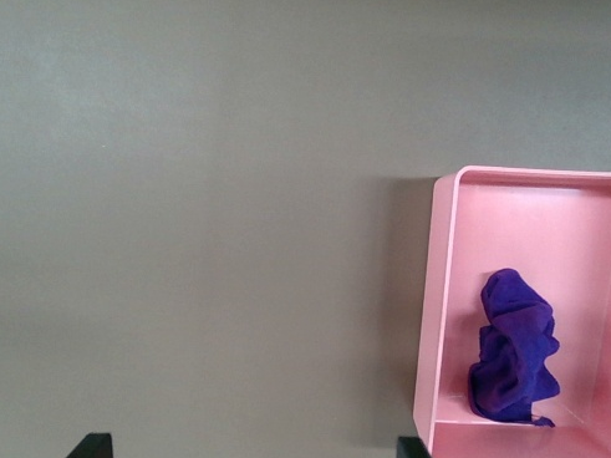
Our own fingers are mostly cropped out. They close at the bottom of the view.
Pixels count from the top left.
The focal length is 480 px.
Does aligning the hand with the cloth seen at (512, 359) involve moving right?

yes

Is the gripper going to be short of the pink bin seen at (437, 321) even after moving 20 cm in the direction it points?

yes

How far ahead, along the approach direction, is the cloth from the gripper fingers in cm?

34.0

The pink bin sideways from the fingers: how far in cm?

right by 16.5

